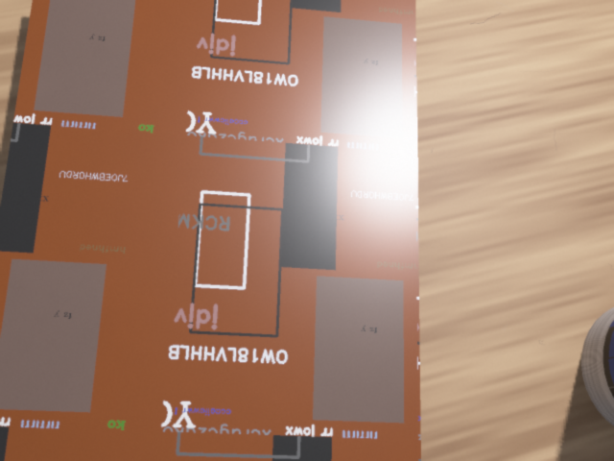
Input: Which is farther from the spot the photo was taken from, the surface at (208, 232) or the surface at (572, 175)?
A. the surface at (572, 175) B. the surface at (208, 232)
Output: A.
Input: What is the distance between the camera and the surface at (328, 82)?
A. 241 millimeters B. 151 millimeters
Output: A.
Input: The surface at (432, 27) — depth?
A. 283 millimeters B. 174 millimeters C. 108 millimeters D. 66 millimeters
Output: A.
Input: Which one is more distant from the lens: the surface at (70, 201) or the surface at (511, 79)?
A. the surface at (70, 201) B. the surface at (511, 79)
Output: B.
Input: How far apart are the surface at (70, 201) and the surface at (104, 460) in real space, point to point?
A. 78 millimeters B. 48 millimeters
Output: A.
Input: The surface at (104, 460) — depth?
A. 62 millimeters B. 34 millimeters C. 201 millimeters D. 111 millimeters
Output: C.
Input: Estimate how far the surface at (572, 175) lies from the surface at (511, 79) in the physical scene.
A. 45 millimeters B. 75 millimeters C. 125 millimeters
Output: A.
